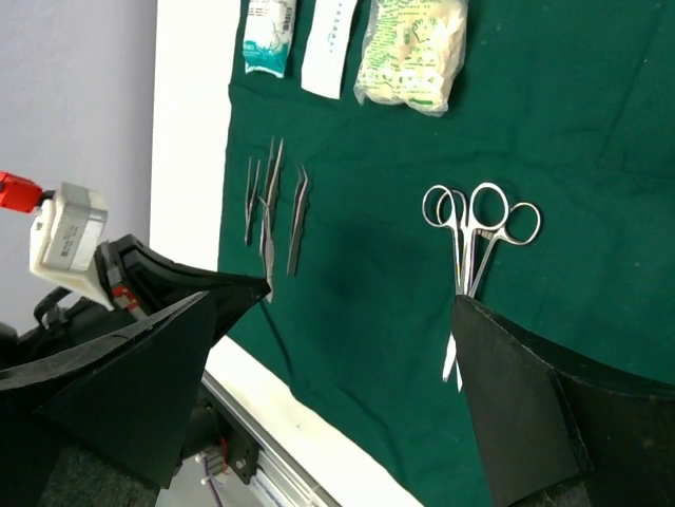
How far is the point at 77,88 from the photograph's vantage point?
1.920ft

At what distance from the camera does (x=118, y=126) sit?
25.14 inches

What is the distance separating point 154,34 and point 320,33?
1.304ft

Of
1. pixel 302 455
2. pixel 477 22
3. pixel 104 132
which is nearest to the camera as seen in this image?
pixel 477 22

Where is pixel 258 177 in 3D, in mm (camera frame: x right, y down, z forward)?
(-96, -81, 460)

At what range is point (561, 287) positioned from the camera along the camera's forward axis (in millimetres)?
262

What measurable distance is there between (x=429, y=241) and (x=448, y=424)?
5.81 inches

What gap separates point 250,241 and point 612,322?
36.6cm

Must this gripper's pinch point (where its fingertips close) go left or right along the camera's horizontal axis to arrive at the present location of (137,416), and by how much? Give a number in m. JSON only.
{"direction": "left", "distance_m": 0.044}

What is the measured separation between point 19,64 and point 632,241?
701 millimetres

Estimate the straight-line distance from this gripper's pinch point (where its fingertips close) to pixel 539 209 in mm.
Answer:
180

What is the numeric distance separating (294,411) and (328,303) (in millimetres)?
151

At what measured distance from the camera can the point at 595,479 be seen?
0.214ft

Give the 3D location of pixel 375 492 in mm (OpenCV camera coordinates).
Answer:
(29, 234, 400)

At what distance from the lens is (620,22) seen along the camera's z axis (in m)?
0.225

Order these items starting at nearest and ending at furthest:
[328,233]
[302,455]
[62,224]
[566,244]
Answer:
[62,224] < [566,244] < [328,233] < [302,455]

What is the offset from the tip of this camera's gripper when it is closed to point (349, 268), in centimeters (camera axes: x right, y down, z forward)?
(0.9, -0.2, 23.5)

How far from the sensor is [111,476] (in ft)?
0.284

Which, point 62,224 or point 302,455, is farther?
point 302,455

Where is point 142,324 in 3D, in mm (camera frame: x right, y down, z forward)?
(-54, 20, 110)

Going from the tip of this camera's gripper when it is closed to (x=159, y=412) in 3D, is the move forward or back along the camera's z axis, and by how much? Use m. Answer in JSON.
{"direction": "back", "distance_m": 0.041}

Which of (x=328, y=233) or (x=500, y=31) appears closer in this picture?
(x=500, y=31)

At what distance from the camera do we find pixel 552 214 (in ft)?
0.856

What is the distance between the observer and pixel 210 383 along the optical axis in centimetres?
59.7

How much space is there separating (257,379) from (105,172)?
1.350 ft

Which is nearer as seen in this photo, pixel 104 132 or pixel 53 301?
pixel 53 301

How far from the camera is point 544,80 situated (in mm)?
254
